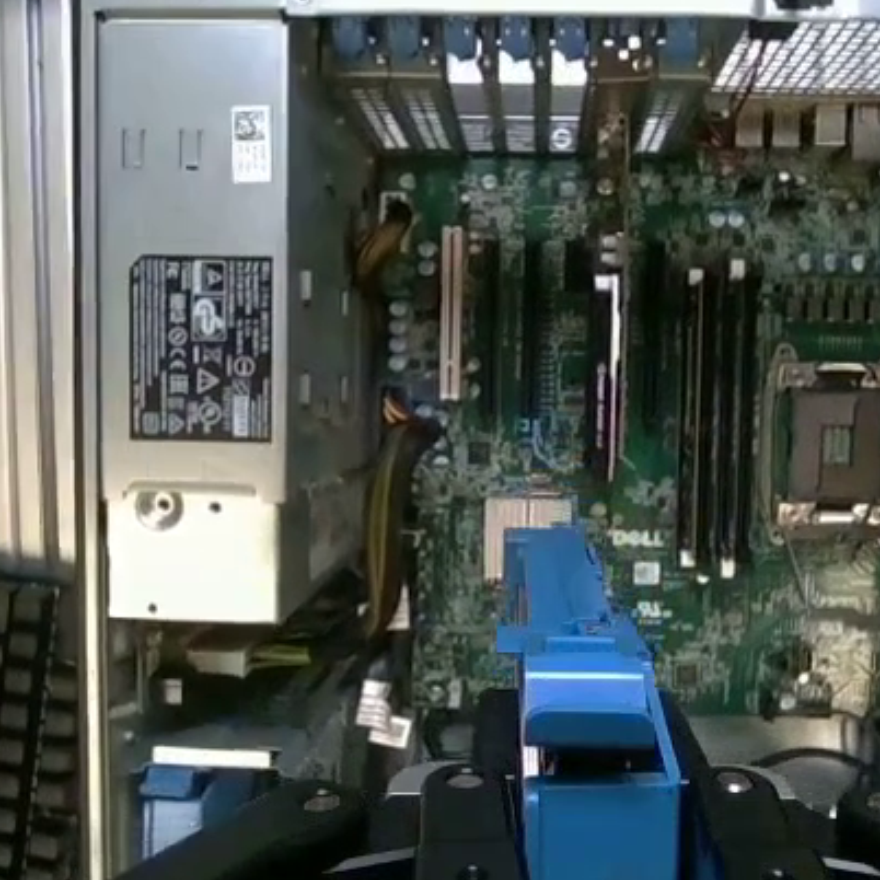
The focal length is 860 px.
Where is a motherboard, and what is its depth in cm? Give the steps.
Location: (756, 386)
Opposite edges: (701, 152), (701, 712)
Span in pixels = 712 - 152 = 560 px
Actual span ≈ 29.0 cm
Depth = focal length * actual span / span in pixels = 860 * 29.0 / 560 = 44.5 cm
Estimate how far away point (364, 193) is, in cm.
40.9
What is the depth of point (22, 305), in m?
0.474
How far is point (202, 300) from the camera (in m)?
0.298
